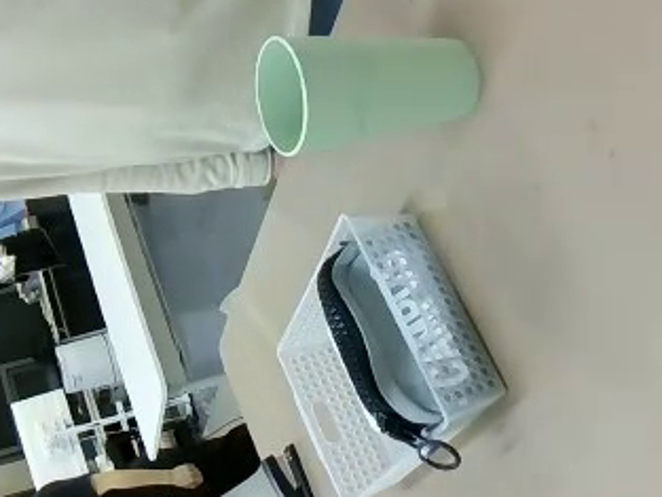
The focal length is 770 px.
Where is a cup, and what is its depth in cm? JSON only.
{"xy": [328, 91], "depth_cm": 47.0}
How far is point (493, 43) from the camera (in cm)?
52.9
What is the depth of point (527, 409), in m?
0.592
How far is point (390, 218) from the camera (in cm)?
64.9
